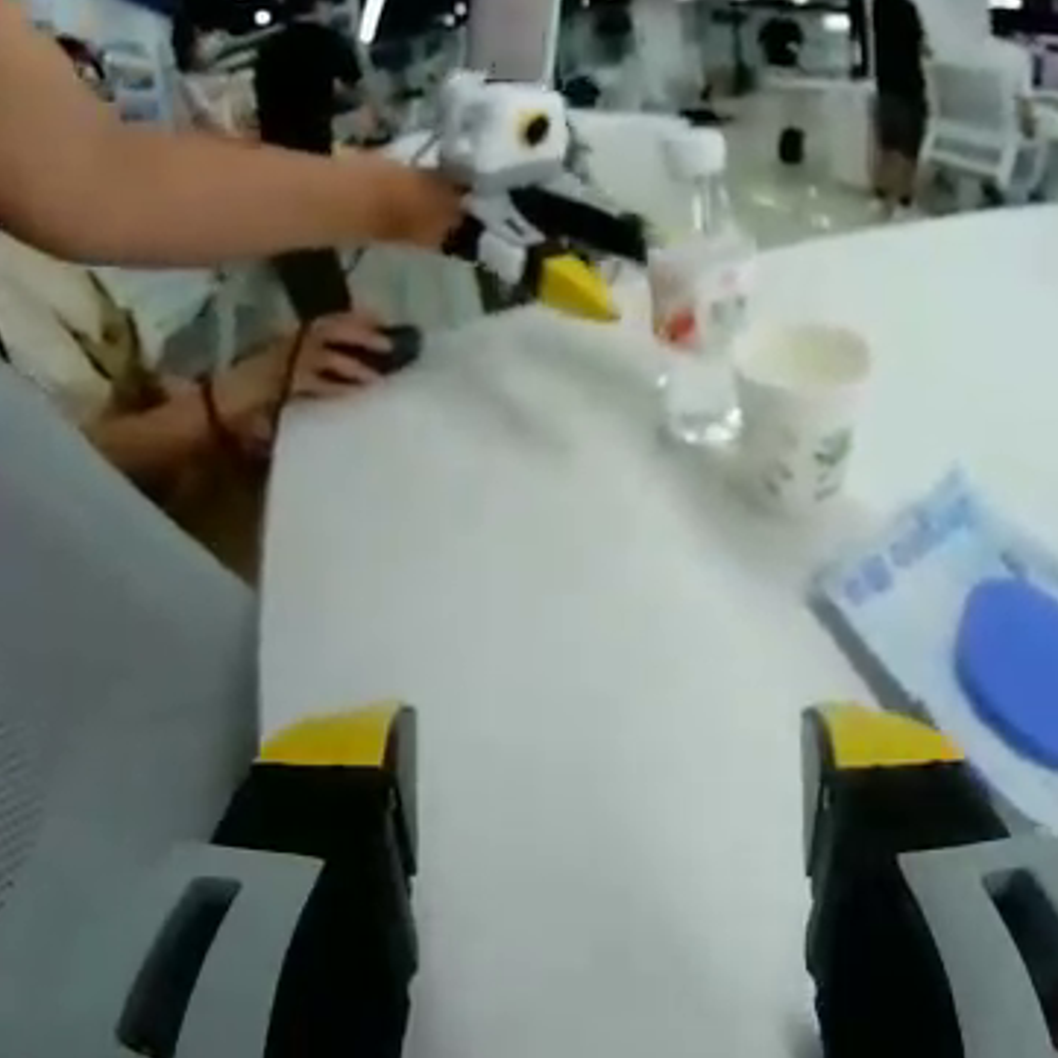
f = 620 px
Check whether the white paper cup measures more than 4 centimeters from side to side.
yes

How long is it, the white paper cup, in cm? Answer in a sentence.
Lengthwise, the white paper cup comes in at around 9.6 centimeters.

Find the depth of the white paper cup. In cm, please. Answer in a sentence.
Measured from the camera, the white paper cup is 30.1 centimeters away.

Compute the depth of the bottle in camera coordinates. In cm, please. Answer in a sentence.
The bottle has a depth from the camera of 31.1 centimeters.

